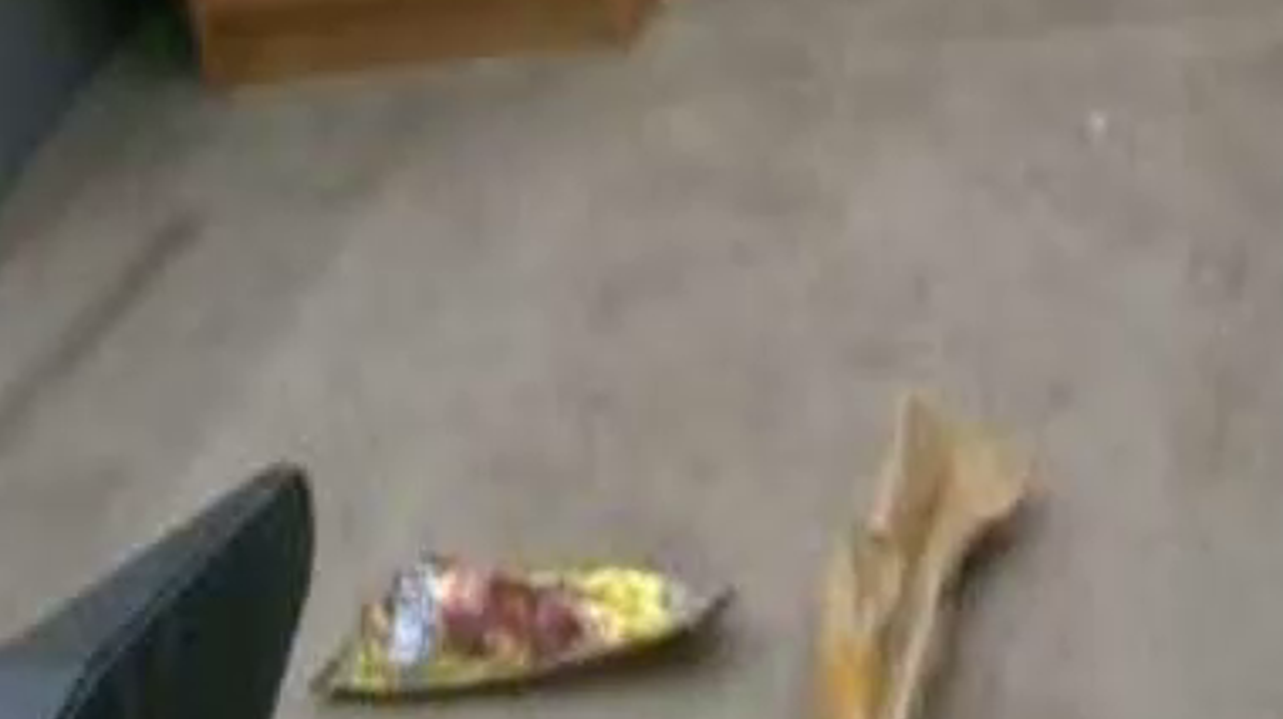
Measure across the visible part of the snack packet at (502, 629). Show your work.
Physical size ≈ 17.6 cm
Edge pixels: (356, 629), (700, 629)
Size in the image = 700 - 356 = 344 px
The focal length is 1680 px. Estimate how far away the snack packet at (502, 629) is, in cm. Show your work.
Distance = focal length × physical size / size in the image = 1680 × 17.6 / 344 = 86.0 cm
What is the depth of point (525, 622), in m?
0.809
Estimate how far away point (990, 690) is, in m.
0.736
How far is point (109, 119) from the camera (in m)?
1.456
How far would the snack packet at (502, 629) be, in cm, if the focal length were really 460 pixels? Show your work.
Distance = focal length × physical size / size in the image = 460 × 17.6 / 344 = 23.5 cm
